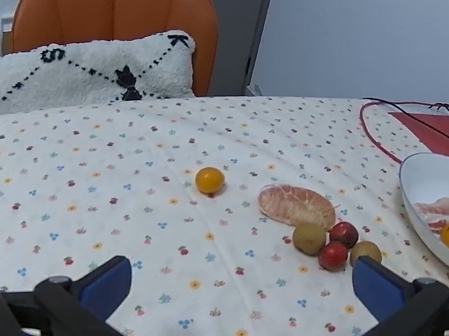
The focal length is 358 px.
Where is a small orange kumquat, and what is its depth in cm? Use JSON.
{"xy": [210, 180], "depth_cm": 31.9}
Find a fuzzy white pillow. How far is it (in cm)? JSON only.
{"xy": [85, 71], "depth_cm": 63.1}
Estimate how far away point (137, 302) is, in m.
0.225
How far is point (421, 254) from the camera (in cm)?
31.6
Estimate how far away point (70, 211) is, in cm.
27.3
